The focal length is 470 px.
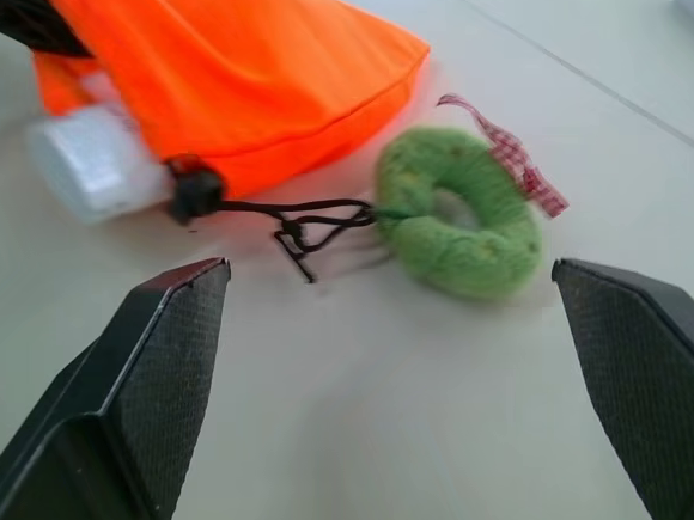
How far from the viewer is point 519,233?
0.162 meters

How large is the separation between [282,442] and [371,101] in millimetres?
143

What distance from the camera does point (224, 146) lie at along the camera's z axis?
156mm

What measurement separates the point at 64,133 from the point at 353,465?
0.132 metres

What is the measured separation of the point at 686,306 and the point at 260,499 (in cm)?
9.6

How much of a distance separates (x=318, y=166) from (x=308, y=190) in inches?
0.49

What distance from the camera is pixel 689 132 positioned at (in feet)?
0.789

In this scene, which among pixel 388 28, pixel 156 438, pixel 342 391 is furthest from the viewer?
pixel 388 28

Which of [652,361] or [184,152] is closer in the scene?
[652,361]

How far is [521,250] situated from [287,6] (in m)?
0.150

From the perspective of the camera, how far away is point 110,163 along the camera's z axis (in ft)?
0.481

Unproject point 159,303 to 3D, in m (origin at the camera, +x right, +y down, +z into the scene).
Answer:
(-0.028, 0.007, 0.071)

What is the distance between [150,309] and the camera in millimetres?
70

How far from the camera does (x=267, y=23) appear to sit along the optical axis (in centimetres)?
19.6

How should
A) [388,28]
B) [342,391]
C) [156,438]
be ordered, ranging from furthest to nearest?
[388,28] > [342,391] > [156,438]

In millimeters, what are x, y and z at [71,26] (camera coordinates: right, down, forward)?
(-92, -78, 154)

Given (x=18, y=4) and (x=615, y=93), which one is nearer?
(x=18, y=4)

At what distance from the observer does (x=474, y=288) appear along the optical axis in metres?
0.159

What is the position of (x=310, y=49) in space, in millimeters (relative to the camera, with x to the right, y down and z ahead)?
(-16, -91, 201)

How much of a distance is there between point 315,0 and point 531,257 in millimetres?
165

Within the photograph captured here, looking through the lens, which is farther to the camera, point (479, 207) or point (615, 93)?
point (615, 93)

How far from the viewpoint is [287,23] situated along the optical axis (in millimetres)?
203

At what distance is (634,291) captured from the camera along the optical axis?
0.076 m
